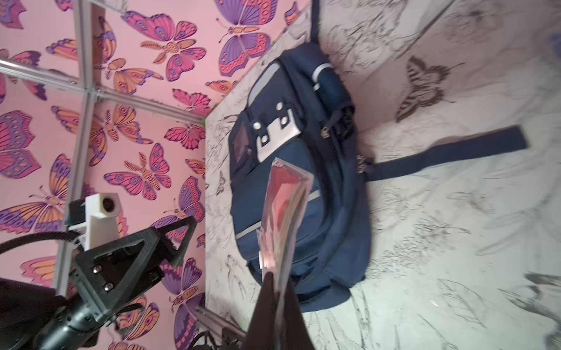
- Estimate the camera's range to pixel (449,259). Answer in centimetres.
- 23.9 centimetres
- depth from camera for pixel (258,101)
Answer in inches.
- 17.4 inches
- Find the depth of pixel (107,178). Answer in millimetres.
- 668 millimetres
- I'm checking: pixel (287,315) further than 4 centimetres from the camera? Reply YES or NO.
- YES
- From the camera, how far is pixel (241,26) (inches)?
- 21.0 inches
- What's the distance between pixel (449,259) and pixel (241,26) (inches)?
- 24.7 inches
